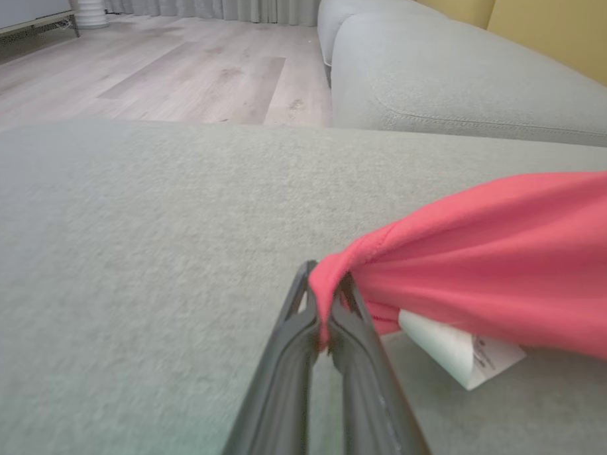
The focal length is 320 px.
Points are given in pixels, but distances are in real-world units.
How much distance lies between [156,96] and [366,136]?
1413 mm

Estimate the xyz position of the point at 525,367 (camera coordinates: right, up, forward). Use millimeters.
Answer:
(88, -55, 118)

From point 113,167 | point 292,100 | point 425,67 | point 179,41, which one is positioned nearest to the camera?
point 113,167

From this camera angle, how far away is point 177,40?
7.735 feet

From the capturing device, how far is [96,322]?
0.443ft

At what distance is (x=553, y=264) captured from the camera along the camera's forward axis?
0.12m

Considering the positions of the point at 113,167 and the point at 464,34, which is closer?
the point at 113,167

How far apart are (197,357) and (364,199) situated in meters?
0.13

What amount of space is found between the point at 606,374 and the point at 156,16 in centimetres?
385.3

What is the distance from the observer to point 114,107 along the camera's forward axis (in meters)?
1.32

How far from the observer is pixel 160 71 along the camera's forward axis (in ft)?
5.68

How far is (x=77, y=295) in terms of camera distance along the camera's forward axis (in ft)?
0.48

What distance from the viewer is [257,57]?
204.5 centimetres

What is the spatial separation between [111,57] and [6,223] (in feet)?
7.17

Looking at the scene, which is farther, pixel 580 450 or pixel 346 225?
pixel 346 225

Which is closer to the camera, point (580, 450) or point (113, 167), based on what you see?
point (580, 450)

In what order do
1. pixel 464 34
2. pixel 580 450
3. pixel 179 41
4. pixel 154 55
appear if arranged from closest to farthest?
pixel 580 450 → pixel 464 34 → pixel 154 55 → pixel 179 41

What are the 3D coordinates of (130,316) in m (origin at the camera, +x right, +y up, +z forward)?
(-0.072, -0.038, 0.137)

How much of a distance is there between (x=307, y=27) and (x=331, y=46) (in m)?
1.81

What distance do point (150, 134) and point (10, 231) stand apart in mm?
141

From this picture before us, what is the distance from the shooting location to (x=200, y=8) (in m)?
3.10

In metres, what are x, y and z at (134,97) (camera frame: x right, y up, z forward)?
(-0.714, 0.554, 1.425)

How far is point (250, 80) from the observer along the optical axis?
1.67 m
